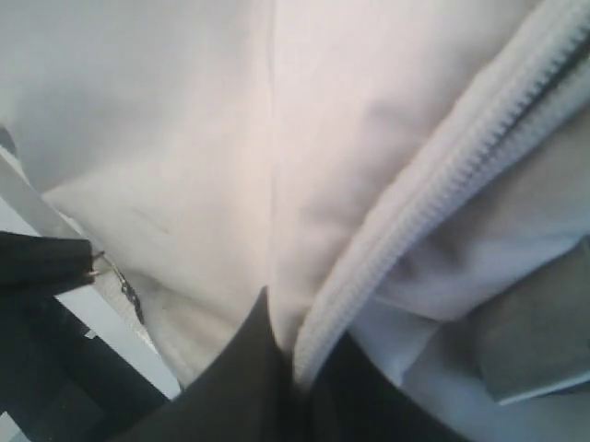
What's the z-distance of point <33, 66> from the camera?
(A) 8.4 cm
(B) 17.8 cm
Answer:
(B) 17.8 cm
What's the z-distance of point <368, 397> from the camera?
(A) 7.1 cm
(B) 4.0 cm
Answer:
(A) 7.1 cm
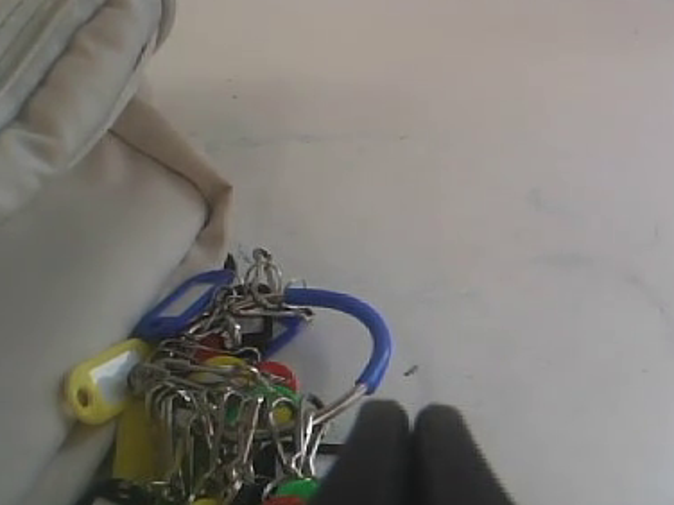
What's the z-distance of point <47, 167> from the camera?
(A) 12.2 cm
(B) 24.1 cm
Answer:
(B) 24.1 cm
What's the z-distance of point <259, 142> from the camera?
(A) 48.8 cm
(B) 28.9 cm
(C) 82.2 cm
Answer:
(A) 48.8 cm
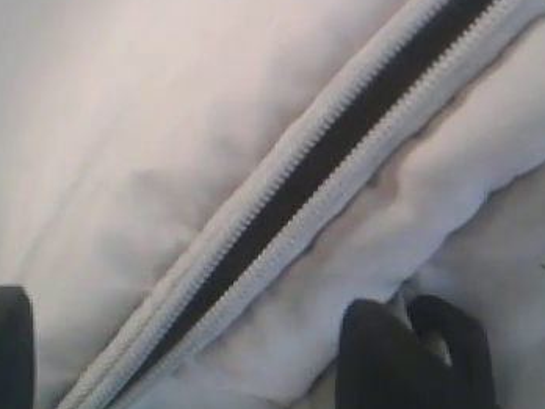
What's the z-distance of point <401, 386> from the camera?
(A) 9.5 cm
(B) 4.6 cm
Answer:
(A) 9.5 cm
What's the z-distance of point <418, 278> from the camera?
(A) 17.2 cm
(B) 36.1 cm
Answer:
(A) 17.2 cm
